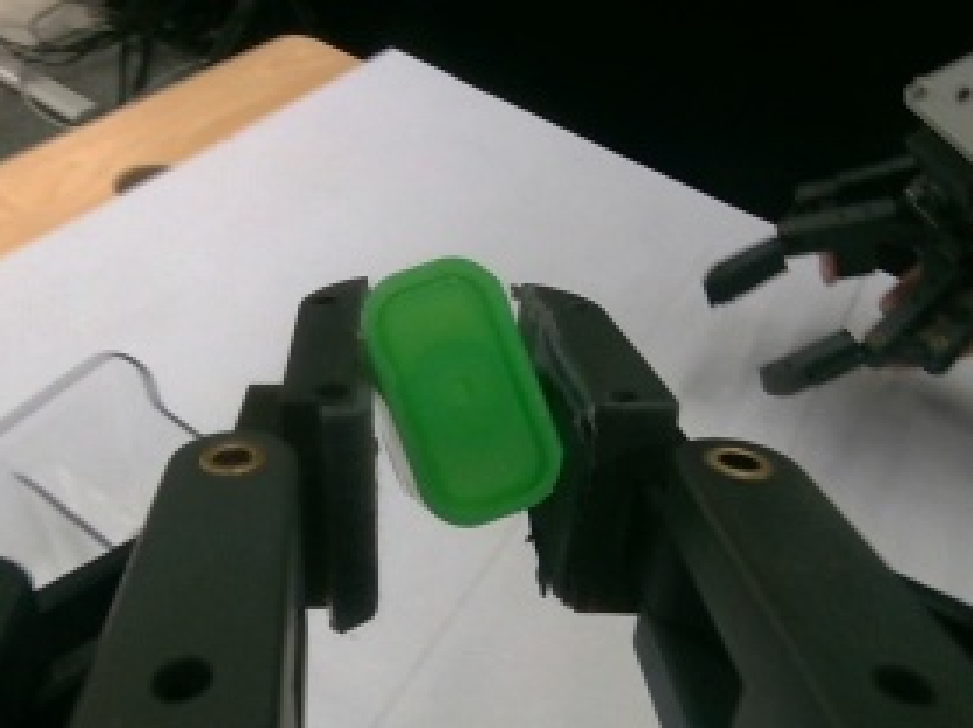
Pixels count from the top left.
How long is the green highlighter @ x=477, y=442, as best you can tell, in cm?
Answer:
Approx. 3.1 cm.
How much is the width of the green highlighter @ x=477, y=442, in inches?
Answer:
Approx. 0.7 in.
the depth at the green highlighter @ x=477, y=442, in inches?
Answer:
Approx. 3.6 in.
